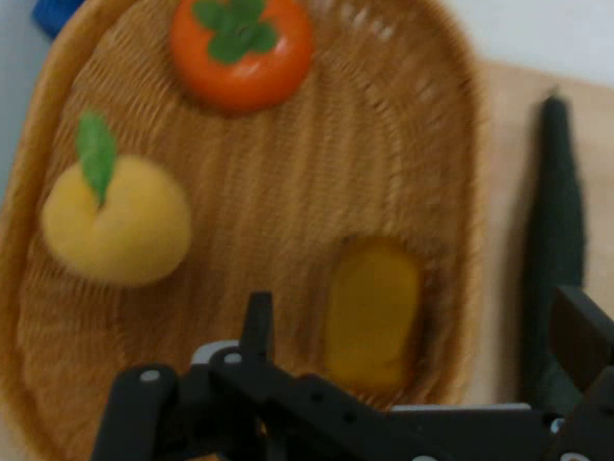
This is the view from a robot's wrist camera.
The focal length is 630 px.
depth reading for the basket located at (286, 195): 41 cm
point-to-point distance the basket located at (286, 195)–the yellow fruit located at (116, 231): 12 cm
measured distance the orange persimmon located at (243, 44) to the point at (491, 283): 21 cm
